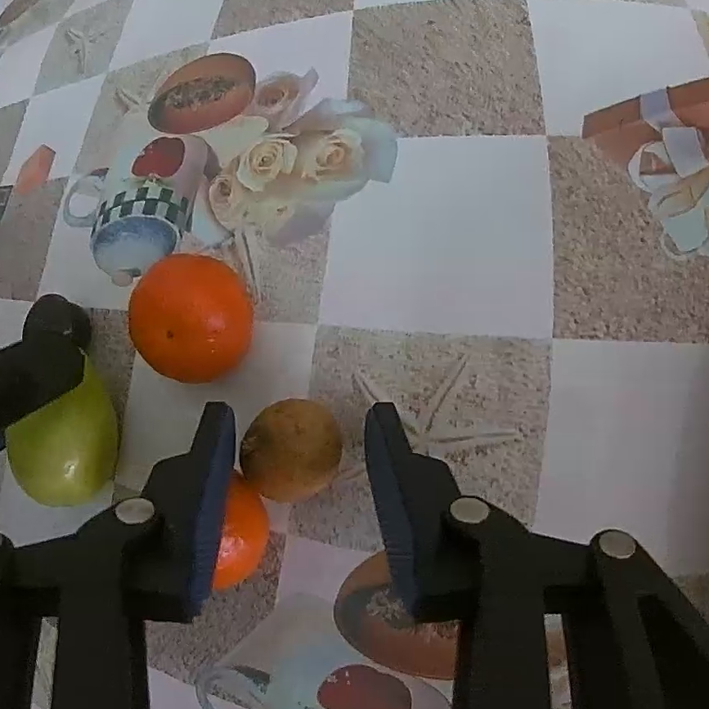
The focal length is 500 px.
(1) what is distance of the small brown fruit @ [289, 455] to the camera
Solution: Roughly 11.7 cm
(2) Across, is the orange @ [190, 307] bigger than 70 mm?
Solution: No
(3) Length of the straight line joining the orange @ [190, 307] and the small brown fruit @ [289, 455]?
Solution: Roughly 4.8 cm
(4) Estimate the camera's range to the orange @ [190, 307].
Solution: Roughly 13.4 cm
